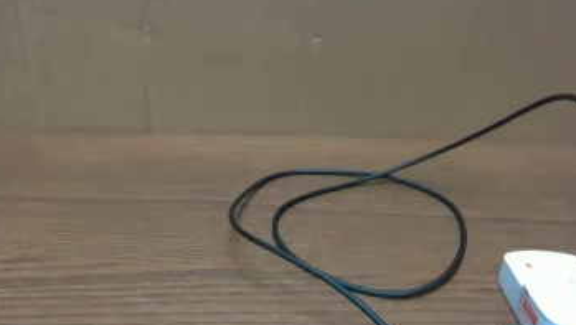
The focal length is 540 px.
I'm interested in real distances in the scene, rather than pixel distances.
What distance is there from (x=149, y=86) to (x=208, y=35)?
9.5 centimetres

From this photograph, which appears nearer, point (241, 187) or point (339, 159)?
point (241, 187)

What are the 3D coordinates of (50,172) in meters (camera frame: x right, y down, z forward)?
(-0.249, 0.010, 0.538)

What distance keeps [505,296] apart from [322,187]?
192 mm

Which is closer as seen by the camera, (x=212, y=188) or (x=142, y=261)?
(x=142, y=261)

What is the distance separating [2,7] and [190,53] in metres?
0.22

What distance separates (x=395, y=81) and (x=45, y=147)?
0.40m

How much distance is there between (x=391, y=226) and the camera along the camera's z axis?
0.47 metres

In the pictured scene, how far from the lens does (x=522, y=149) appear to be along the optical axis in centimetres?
61.3

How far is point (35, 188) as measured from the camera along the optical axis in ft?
1.67

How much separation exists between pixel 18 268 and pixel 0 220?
0.266ft

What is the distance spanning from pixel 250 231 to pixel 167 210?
0.08m

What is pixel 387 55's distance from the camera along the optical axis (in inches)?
23.55

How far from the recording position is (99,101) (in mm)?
626

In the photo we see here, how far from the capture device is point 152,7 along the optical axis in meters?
0.58

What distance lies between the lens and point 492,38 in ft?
1.93

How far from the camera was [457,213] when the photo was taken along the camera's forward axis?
489 mm

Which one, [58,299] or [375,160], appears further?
[375,160]

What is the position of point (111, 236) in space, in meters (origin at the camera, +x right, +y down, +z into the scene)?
(-0.150, 0.063, 0.441)

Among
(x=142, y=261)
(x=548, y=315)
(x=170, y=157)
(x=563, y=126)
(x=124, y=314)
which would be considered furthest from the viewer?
(x=563, y=126)

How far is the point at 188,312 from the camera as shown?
0.36m

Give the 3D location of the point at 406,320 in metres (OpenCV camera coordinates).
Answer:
(0.078, 0.105, 0.366)

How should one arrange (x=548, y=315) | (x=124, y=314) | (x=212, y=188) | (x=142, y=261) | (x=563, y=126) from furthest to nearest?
(x=563, y=126)
(x=212, y=188)
(x=142, y=261)
(x=124, y=314)
(x=548, y=315)
